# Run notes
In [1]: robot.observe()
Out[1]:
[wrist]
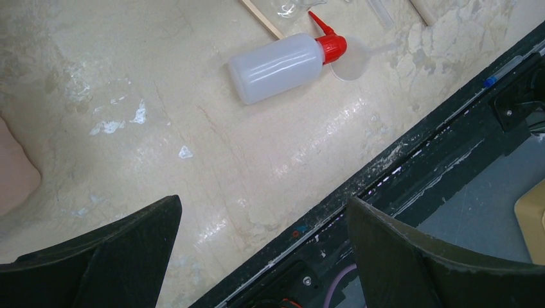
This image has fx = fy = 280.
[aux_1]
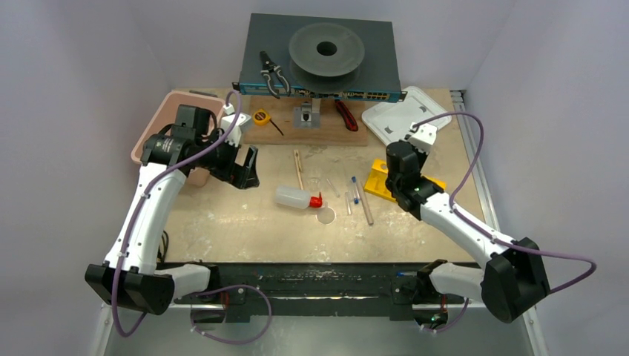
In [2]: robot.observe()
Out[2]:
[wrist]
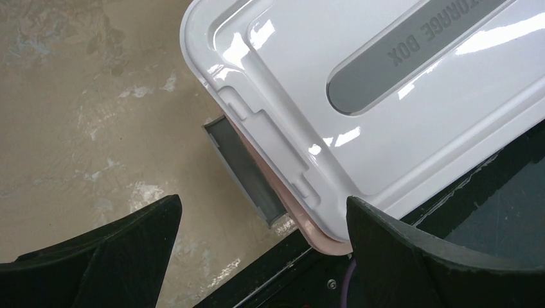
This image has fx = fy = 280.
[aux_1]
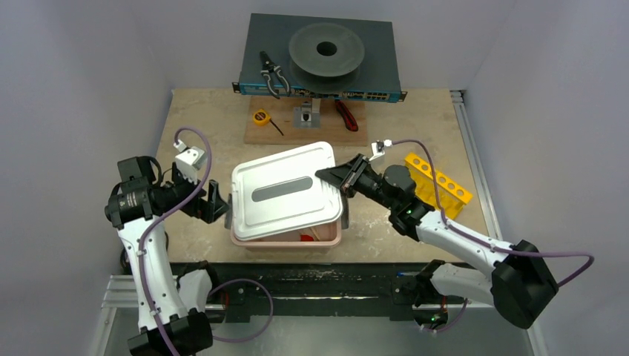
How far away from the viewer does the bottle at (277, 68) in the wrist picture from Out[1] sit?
Roughly 12.6 in from the viewpoint.
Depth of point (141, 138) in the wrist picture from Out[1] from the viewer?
About 13.5 in.
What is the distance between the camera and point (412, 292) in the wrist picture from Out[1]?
3.0 in from the camera.
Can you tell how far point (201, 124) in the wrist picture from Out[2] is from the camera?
Its depth is about 13.9 in.
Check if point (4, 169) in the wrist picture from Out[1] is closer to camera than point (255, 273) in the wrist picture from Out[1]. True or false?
True
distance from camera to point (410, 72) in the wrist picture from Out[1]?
I'd estimate 16.7 in.
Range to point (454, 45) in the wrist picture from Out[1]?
I'd estimate 17.2 in.
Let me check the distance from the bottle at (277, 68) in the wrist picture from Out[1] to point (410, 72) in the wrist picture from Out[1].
~9.1 in
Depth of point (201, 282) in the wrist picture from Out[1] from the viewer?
15.6 in from the camera.
